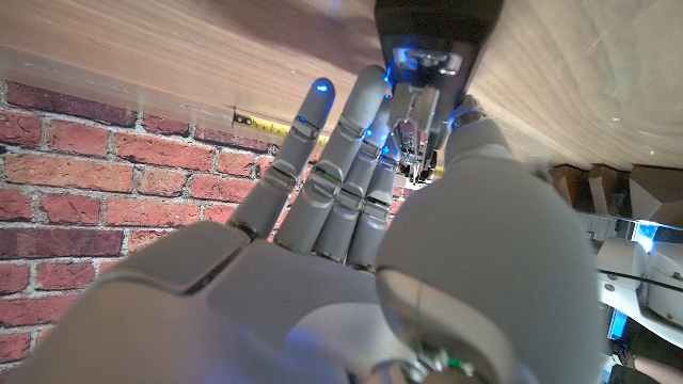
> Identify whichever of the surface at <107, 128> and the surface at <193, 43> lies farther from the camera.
surface at <107, 128>
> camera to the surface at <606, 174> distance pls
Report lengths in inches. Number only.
9.8
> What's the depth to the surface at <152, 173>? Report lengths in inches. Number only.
21.8
